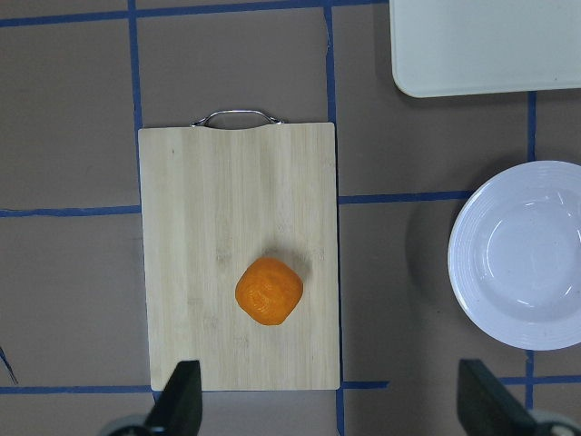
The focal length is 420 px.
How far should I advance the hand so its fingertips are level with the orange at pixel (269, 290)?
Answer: Around 299 mm.
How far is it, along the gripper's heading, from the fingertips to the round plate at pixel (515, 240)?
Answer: Around 356 mm.
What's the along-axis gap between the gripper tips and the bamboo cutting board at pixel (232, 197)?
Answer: Around 368 mm.
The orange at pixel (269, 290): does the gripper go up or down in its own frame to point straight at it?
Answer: Down.
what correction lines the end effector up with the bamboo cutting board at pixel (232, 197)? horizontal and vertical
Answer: 87 mm left / 46 mm up.
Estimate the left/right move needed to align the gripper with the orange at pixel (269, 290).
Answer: 39 mm left.
